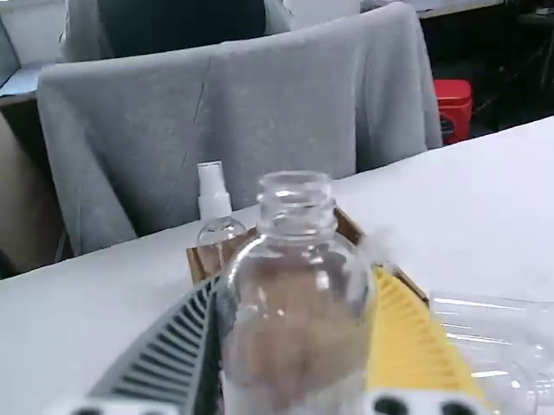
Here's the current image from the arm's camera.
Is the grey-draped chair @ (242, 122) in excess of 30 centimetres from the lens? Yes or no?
Yes

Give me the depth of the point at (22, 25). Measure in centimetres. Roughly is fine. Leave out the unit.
157

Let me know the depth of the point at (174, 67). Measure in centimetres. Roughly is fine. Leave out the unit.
42

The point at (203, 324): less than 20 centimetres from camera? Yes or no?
Yes

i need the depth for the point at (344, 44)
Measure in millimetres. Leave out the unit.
462

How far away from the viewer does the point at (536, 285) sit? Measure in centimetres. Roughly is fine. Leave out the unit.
35

